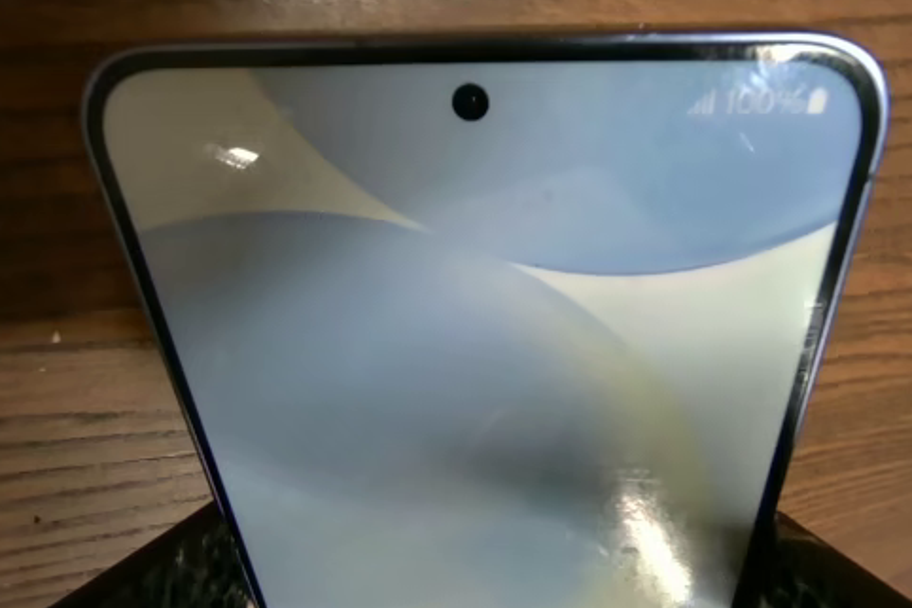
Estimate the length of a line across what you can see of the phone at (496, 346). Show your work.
Physical size ≈ 8.1 cm
Endpoints: (161, 346), (822, 346)
Size in pixels = 822 − 161 = 661 px
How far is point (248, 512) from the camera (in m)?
0.085
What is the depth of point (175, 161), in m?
0.064
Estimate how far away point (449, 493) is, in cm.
8.5
